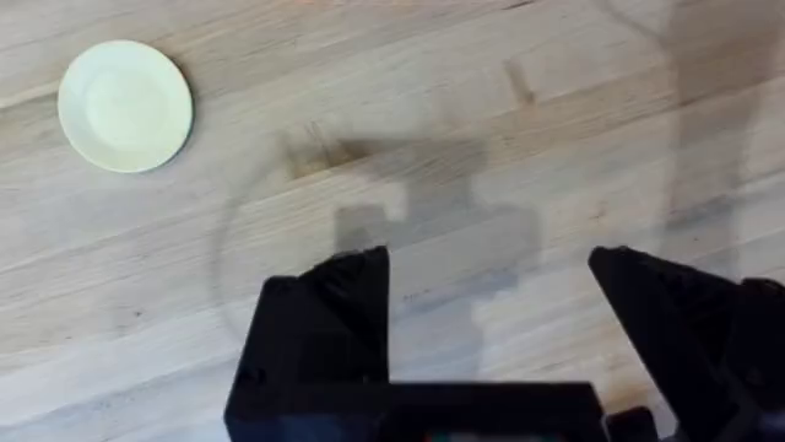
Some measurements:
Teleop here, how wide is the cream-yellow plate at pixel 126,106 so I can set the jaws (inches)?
I'd estimate 4.7 in.
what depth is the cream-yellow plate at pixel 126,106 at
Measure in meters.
I'd estimate 0.400 m.
